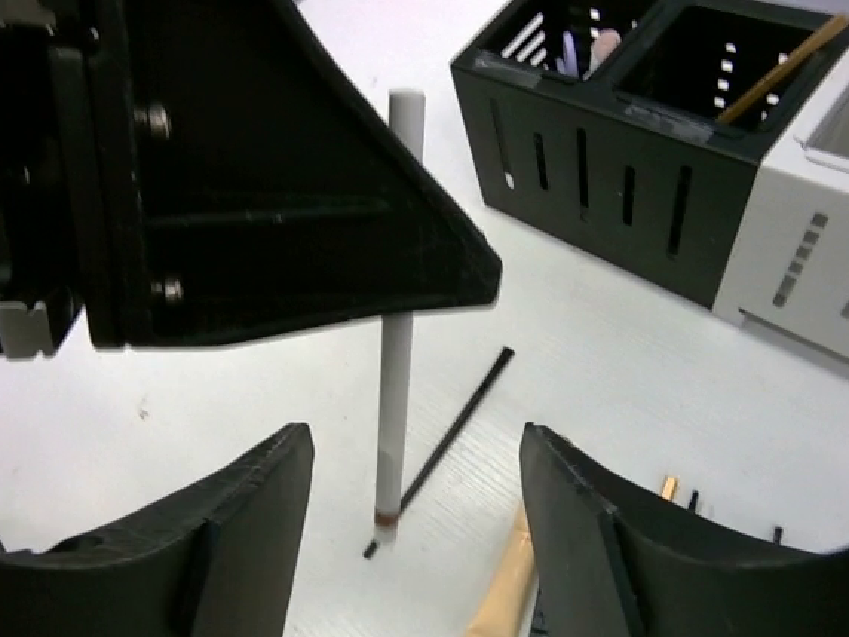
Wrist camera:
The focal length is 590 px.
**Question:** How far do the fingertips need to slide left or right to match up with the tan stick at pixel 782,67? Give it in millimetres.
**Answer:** The left/right displacement of the tan stick at pixel 782,67 relative to the tool tip is 188 mm right.

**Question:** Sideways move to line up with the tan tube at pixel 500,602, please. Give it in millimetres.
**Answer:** Lining my fingers up with the tan tube at pixel 500,602 takes a sideways move of 47 mm right.

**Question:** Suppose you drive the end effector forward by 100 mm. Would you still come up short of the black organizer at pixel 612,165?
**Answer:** yes

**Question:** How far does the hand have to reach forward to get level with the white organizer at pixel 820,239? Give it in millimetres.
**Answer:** Projected onto the approach axis, the distance from the fingertips to the white organizer at pixel 820,239 comes to 138 mm.

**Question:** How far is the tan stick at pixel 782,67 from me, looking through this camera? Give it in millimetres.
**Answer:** The tan stick at pixel 782,67 sits 296 mm from the camera.

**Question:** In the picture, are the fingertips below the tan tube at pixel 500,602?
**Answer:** No.

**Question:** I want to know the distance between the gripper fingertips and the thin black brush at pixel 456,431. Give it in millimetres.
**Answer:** The distance separating the thin black brush at pixel 456,431 from the fingertips is 231 mm.

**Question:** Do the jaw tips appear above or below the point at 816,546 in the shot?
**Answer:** In the shot, the jaw tips are above the point at 816,546.

